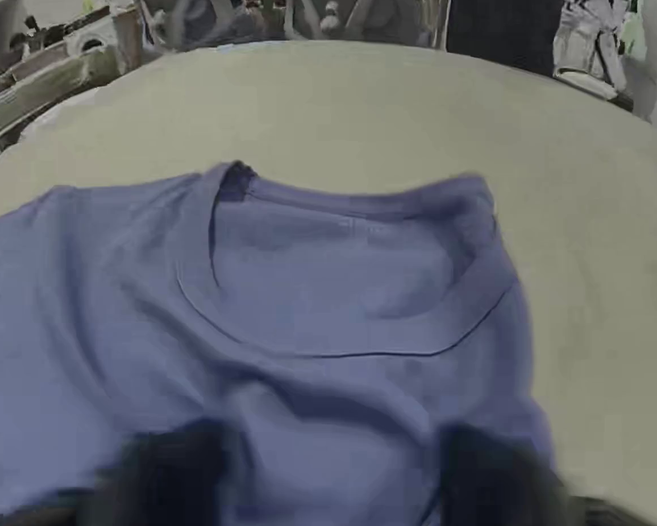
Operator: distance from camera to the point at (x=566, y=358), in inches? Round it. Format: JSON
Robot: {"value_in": 4}
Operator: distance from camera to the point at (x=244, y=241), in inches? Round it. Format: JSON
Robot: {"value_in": 6}
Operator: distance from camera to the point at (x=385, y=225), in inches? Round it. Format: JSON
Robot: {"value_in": 6}
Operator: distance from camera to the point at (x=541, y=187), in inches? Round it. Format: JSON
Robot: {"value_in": 8}
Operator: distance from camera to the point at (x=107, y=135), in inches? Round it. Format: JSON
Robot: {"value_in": 12}
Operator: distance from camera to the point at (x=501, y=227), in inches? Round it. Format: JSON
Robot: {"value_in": 7}
